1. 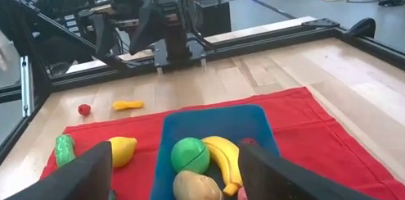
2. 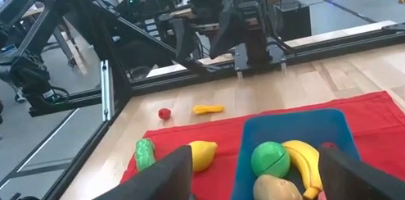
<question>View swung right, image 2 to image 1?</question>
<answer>yes</answer>
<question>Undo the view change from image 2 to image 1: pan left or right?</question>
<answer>left</answer>
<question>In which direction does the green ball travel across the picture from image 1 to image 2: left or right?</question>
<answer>right</answer>
